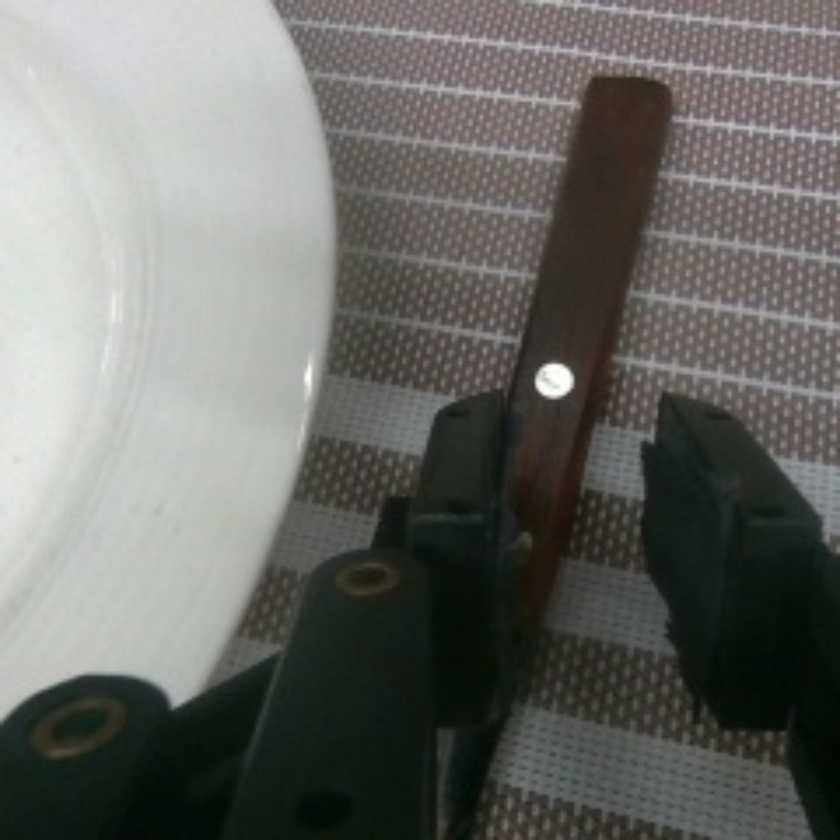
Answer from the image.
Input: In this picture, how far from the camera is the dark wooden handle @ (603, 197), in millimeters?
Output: 130 mm.
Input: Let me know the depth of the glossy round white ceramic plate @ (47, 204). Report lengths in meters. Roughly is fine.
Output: 0.14 m.
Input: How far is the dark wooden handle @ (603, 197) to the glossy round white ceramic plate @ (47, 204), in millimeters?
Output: 99 mm.
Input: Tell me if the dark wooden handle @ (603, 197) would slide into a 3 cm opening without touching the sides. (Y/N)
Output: Y.
